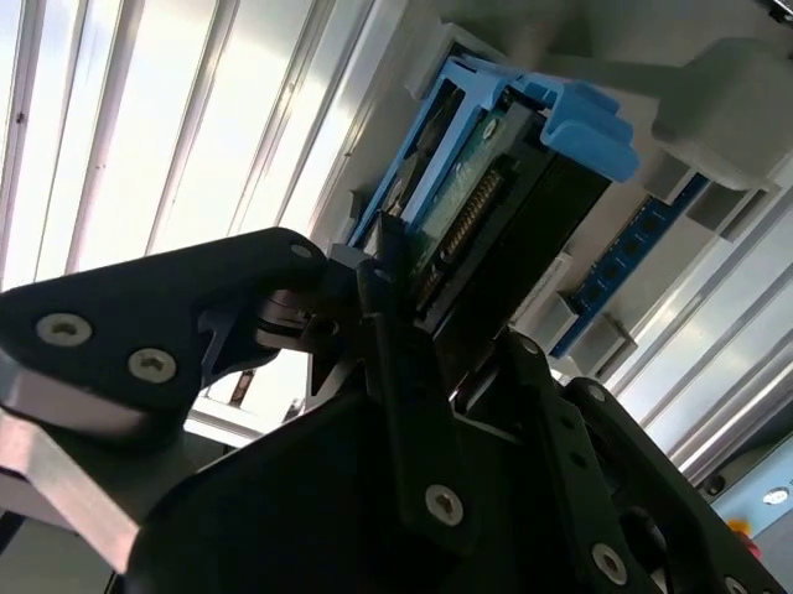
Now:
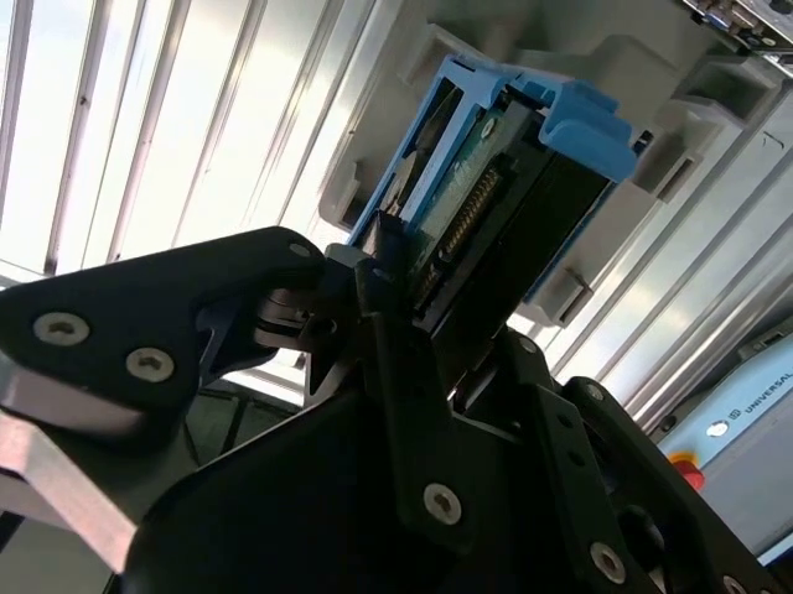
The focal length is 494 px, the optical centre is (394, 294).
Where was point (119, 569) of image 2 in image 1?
on the gripper
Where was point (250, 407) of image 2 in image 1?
hidden
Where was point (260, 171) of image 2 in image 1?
[238, 201]
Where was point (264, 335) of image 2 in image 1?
on the gripper
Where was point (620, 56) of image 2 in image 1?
[744, 68]
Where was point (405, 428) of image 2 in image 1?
on the gripper
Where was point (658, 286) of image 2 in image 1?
[709, 331]
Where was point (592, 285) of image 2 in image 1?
[632, 332]
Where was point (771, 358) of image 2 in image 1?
out of view
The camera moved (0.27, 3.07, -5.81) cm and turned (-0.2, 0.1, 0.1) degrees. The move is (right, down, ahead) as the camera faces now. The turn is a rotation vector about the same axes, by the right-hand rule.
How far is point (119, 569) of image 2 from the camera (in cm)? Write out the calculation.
Same point in image 1: it moves with the camera, so can't triangulate
Estimated depth ≈ 6.0 cm
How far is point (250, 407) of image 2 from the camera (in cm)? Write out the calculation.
Same point in image 1: hidden, so can't triangulate
Estimated depth ≈ 146.5 cm
